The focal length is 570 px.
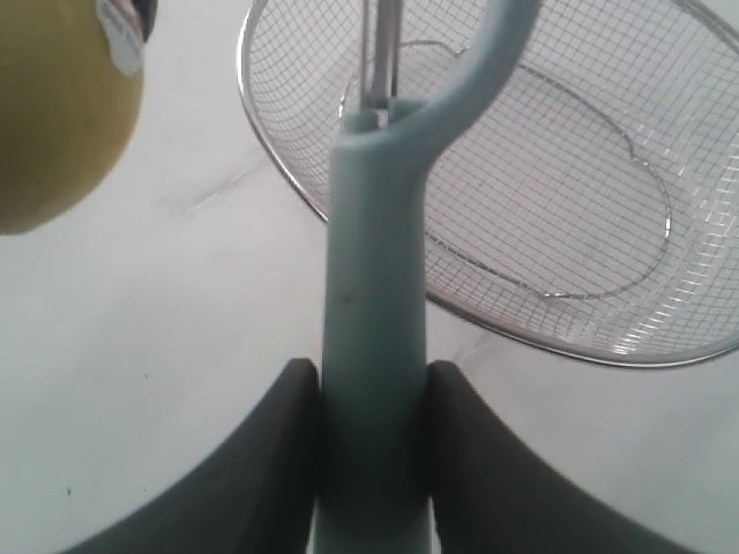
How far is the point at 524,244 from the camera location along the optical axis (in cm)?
33.0

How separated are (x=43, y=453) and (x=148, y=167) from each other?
0.571ft

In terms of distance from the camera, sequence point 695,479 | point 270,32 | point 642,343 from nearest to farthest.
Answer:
1. point 642,343
2. point 695,479
3. point 270,32

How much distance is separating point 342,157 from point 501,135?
27.0 cm

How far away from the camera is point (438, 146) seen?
0.342 feet

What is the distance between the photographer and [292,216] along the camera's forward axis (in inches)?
13.59

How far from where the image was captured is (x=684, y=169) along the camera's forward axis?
332 mm

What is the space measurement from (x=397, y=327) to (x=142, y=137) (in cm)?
31.9

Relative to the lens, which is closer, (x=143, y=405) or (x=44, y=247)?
(x=143, y=405)

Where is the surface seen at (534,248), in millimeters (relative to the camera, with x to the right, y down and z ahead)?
(95, -2, 328)

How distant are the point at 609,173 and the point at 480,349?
0.432ft

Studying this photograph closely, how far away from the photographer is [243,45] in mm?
314

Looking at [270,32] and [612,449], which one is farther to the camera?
[270,32]

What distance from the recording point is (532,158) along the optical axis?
347mm

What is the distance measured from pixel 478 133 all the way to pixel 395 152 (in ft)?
0.873

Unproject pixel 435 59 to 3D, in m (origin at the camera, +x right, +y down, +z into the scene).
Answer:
(0.044, -0.125, 0.370)

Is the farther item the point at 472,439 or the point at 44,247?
the point at 44,247

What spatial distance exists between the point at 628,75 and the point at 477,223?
0.414ft

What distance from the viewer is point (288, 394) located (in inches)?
3.91

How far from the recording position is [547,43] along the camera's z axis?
35.6 cm

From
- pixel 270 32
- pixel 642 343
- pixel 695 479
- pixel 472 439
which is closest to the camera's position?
pixel 472 439

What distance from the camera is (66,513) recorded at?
0.299 m

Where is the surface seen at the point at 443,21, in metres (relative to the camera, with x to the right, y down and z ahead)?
(0.049, -0.149, 0.370)
